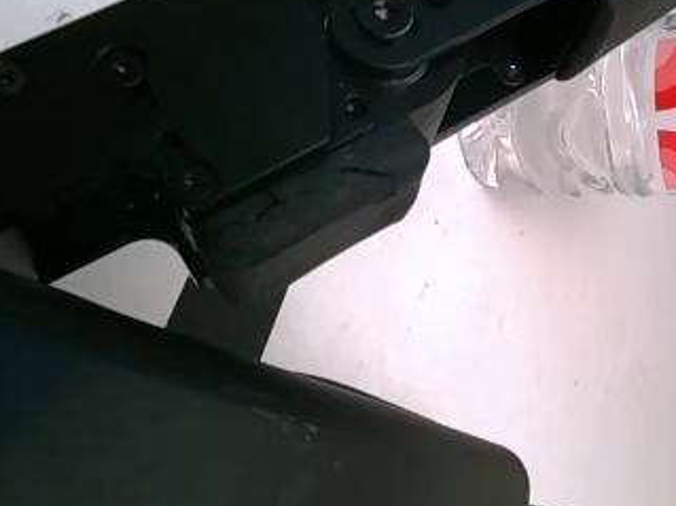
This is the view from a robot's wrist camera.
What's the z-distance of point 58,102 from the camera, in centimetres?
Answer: roughly 7.3 centimetres
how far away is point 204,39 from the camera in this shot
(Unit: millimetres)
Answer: roughly 77 millimetres
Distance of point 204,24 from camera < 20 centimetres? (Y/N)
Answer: Y
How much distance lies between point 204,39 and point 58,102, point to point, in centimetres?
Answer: roughly 1.4 centimetres
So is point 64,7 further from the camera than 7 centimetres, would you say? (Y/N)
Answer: Y
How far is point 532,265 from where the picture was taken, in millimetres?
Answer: roughly 336 millimetres
